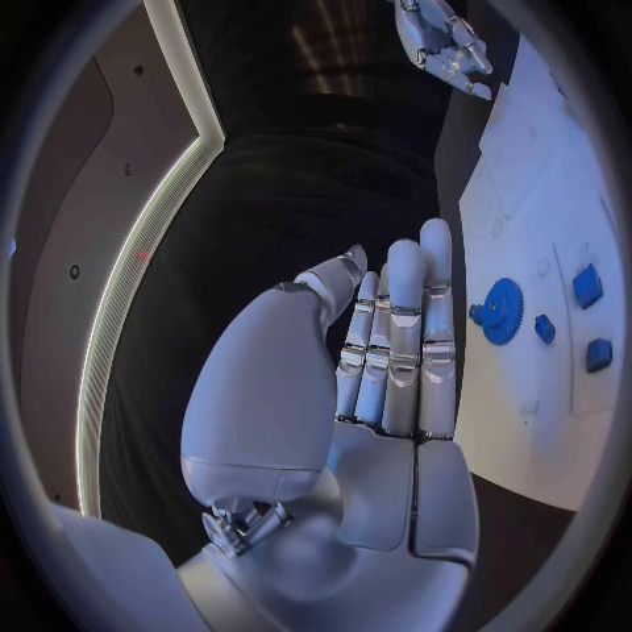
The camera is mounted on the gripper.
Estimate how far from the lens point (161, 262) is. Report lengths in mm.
770 mm
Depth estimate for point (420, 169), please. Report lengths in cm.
71.0 cm
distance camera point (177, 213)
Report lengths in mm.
850 mm
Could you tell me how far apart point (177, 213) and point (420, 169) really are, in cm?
142.6 cm
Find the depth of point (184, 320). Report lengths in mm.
668 mm
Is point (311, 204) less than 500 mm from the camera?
No
